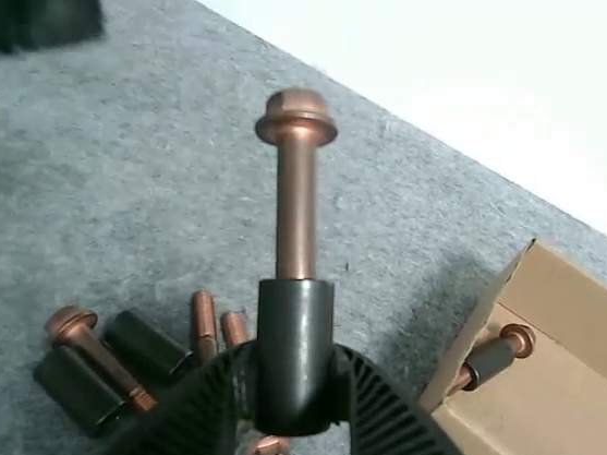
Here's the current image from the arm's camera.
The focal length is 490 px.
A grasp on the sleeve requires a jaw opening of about 1.7 cm.
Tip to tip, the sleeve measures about 3.5 cm.
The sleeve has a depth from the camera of 11.3 cm.
